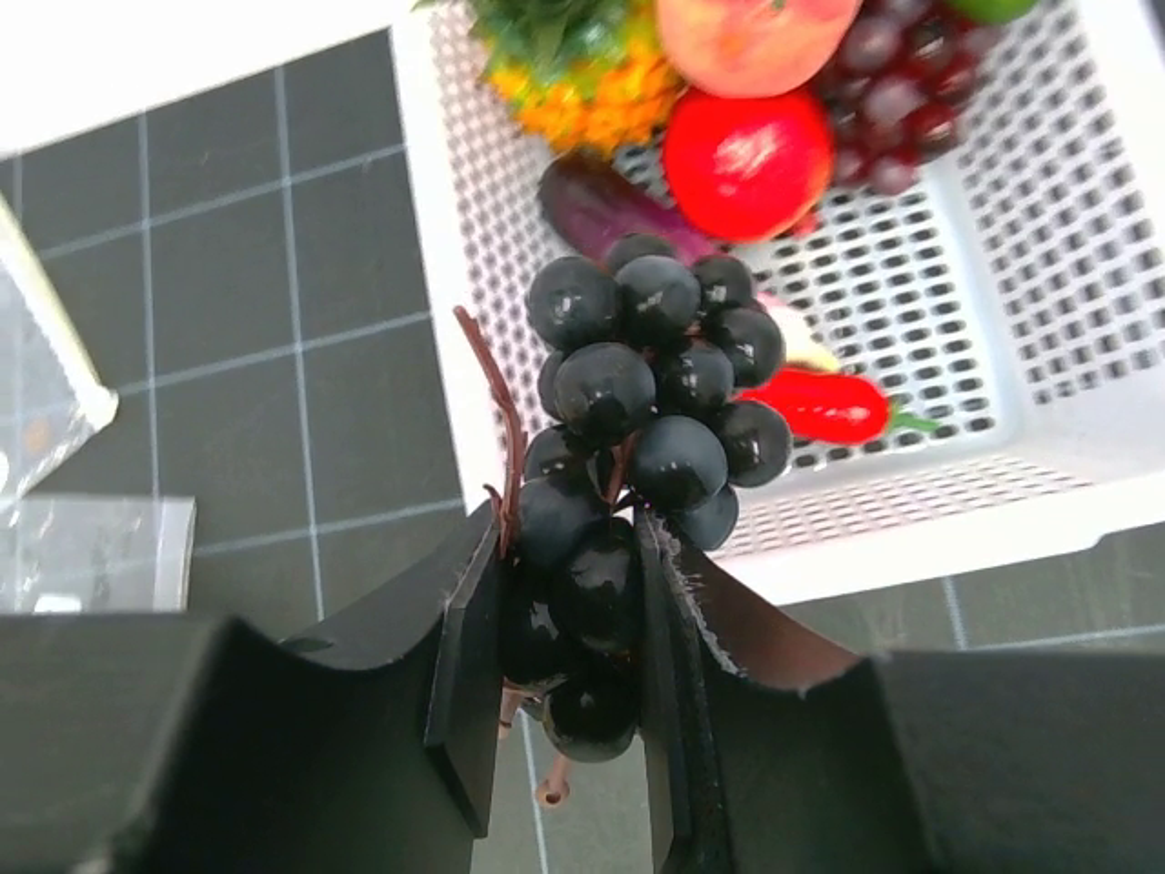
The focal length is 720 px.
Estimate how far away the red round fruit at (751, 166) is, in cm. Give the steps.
Actual span ≈ 7.2 cm
Opposite edges: (663, 168), (832, 165)
Apparent span = √((832 - 663)² + (168 - 165)²) = 169 px
Distance = focal length × actual span / apparent span = 720 × 7.2 / 169 = 30.7 cm
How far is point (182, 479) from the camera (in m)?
0.42
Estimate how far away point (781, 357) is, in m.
0.15
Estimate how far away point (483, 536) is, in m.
0.12
